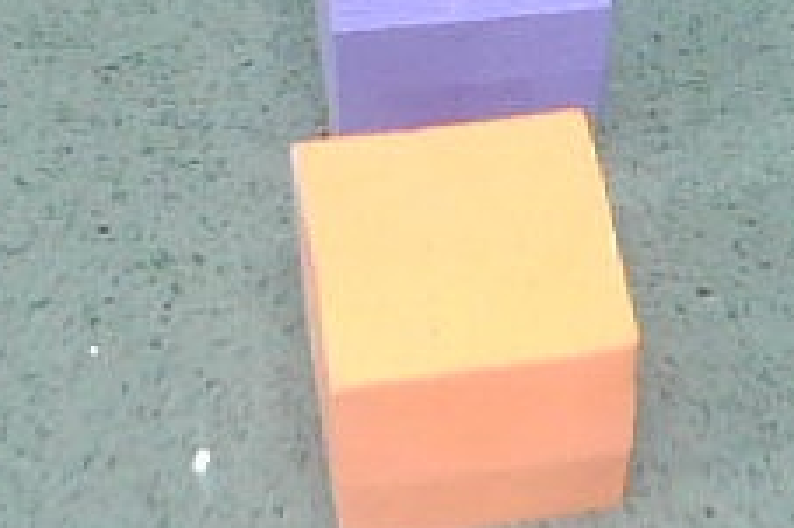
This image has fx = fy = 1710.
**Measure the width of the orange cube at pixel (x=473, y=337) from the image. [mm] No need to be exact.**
59 millimetres.

